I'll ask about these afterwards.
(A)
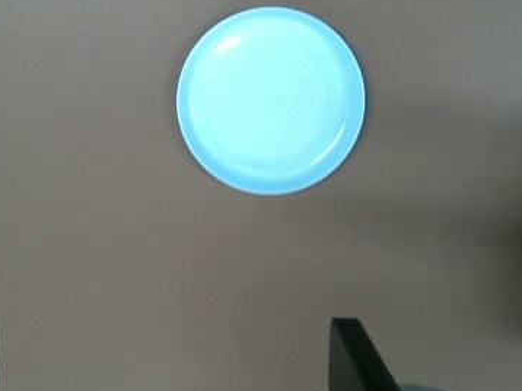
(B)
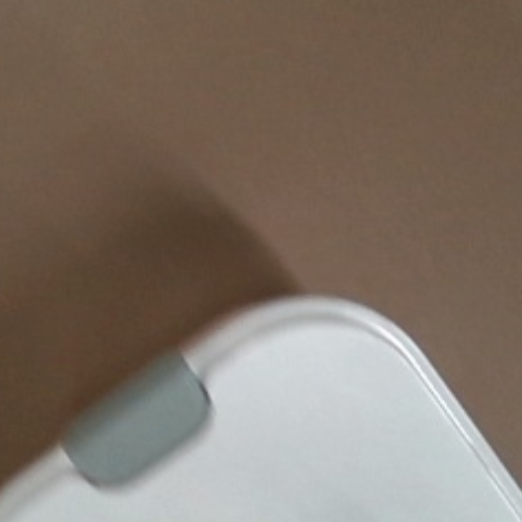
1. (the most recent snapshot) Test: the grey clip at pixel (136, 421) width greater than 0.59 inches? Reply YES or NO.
YES
